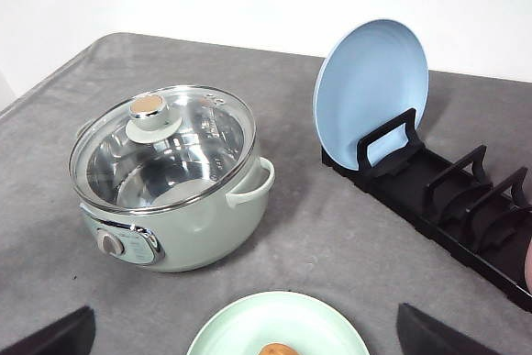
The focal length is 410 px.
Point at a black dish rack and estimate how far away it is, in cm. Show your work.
Position in the image: (455, 206)
Opposite edges: (423, 234), (485, 149)
Apparent size = √((485 − 423)² + (234 − 149)²) = 105 px
Physical size ≈ 13.0 cm
Depth = focal length × physical size ÷ apparent size = 410 × 13.0 ÷ 105 = 50.8 cm
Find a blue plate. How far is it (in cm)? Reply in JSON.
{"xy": [373, 75], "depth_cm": 58.8}
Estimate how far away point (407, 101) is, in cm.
61.5
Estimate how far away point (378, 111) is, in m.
0.609
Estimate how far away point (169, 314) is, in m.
0.522
